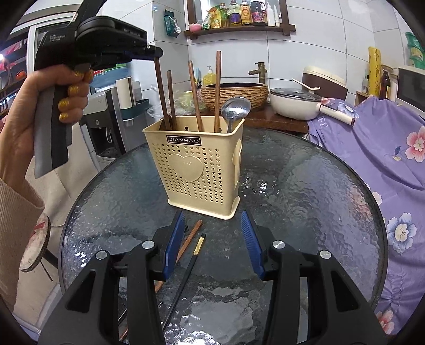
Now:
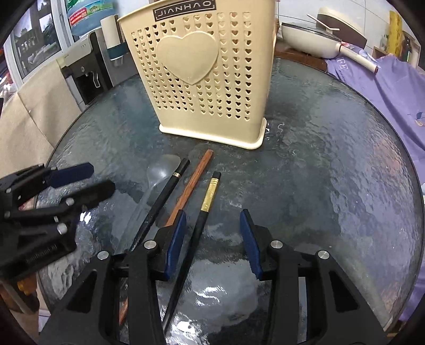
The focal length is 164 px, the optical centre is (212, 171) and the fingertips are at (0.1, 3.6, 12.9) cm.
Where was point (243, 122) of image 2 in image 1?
[220, 204]
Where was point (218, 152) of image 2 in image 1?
[205, 221]
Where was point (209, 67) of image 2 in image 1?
[199, 175]
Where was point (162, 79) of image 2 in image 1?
[172, 175]
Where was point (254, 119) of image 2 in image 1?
[226, 202]
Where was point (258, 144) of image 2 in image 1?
[231, 216]
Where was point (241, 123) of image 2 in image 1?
[219, 205]
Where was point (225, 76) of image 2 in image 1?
[207, 180]
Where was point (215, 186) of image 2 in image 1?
[202, 241]
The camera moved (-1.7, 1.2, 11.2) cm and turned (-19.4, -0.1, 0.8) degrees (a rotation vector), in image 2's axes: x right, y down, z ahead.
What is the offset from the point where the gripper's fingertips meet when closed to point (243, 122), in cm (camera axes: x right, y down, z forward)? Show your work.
Match in image 1: (220, 204)
Lens distortion: too large to triangulate
Estimated depth ≈ 15.2 cm
Right of the camera ≈ 3.0 cm
Down from the camera ≈ -4.7 cm
From the fingertips = (right, down, depth) − fingertips = (3.0, -4.7, 15.2) − (0.1, 3.6, 12.9) = (2.9, -8.3, 2.3) cm
Between the fingers? no
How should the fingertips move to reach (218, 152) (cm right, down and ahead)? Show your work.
Match in image 1: (205, 221)
Lens distortion: small
With the camera's turn undone = (205, 221) rotated by (19.4, 0.1, -0.8) degrees = (206, 164)
Parallax in x = 206 − 218 = -12 px
Pixels from centre = 206 − 212 = -6 px
Depth = (focal length × move right − pixels from centre × move ahead) / parallax = (164 × (-1.7) − (-6) × 11.2) / (-12) = (-278.8 − (-67.2)) / (-12) = -211.6 / (-12) = 17.6 cm
Right of the camera = (x − centre x) × depth / focal length = (218 − 212) × 17.6 / 164 = 0.6 cm
Down from the camera = (y − centre y) × depth / focal length = (152 − 171) × 17.6 / 164 = -2.0 cm
From the fingertips = (right, down, depth) − fingertips = (0.6, -2.0, 17.6) − (0.1, 3.6, 12.9) = (0.5, -5.6, 4.7) cm
Between the fingers? no
